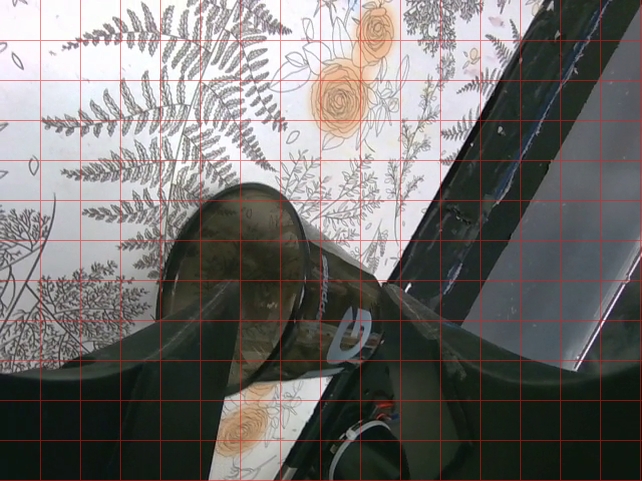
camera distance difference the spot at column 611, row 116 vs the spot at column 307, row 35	22.5 cm
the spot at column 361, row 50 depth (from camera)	21.5 cm
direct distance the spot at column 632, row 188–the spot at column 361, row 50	51.9 cm
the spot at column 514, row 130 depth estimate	32.4 cm
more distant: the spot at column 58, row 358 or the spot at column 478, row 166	the spot at column 478, row 166
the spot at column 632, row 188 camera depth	53.2 cm
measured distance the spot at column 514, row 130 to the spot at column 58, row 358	35.1 cm
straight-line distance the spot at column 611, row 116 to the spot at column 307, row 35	39.7 cm
